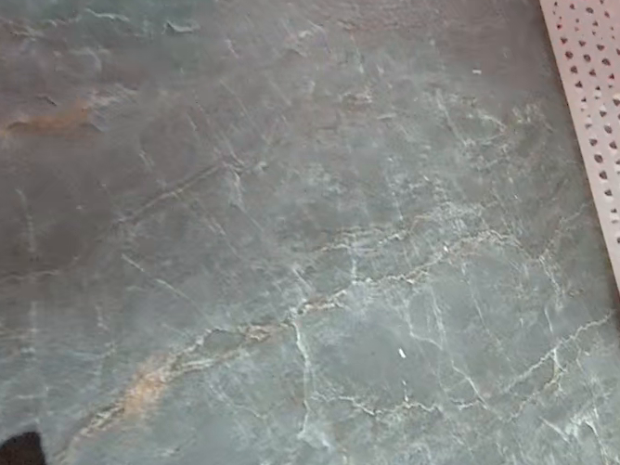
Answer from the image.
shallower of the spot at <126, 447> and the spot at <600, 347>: spot at <126, 447>
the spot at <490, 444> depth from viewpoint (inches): 11.5
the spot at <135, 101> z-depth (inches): 10.3
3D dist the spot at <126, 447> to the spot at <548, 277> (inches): 8.5
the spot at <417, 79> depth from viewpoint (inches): 13.0
